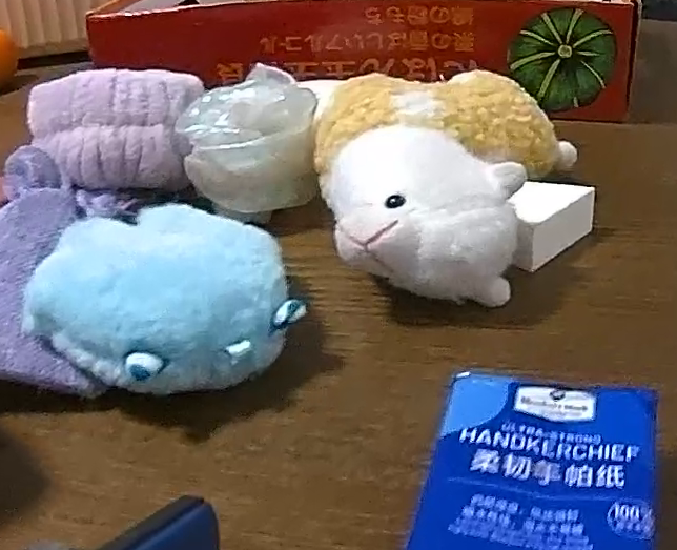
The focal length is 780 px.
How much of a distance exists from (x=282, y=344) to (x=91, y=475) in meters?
0.07

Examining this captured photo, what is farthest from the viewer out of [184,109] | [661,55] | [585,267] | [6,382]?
[661,55]

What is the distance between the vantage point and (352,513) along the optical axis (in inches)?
7.78

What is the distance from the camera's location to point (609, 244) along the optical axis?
30.2 centimetres

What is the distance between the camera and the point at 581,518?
0.509ft

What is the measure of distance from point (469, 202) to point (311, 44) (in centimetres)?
21.7

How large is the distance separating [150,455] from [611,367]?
0.476ft

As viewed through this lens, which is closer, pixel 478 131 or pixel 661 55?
pixel 478 131

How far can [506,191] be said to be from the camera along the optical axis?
0.844ft

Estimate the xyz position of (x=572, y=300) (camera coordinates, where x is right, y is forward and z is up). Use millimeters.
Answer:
(83, 271, -9)

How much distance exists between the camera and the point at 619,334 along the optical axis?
0.25 meters

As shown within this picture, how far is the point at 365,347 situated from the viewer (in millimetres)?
258

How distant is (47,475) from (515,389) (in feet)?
0.46

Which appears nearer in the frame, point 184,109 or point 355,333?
point 355,333

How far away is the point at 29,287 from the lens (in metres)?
0.24

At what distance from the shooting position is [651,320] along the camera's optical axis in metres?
0.26

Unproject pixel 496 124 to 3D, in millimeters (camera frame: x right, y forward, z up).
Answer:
(62, 306, 61)

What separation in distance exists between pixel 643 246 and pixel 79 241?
0.21 metres

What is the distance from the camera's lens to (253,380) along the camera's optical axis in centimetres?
24.9

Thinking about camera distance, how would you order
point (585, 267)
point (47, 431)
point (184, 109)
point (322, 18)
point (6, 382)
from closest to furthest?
point (47, 431) → point (6, 382) → point (585, 267) → point (184, 109) → point (322, 18)

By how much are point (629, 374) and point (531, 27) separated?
231mm

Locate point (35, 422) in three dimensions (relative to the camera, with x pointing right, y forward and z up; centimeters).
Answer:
(-10.1, 24.2, -4.6)

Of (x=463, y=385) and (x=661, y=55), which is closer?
(x=463, y=385)
